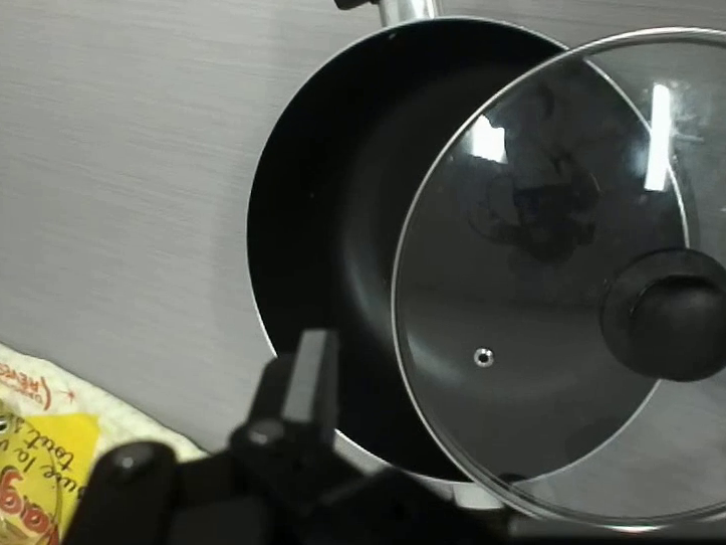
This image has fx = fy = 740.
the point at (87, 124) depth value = 63.5 cm
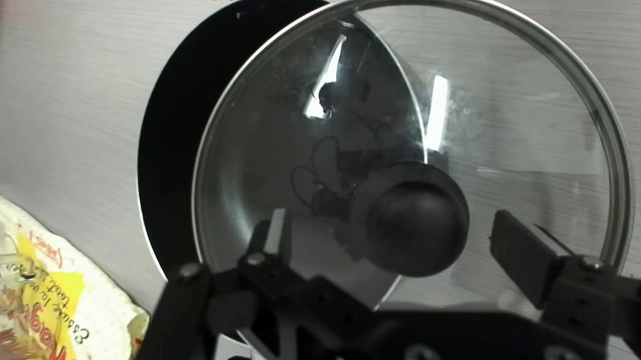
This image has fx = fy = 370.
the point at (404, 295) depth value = 30.9 cm
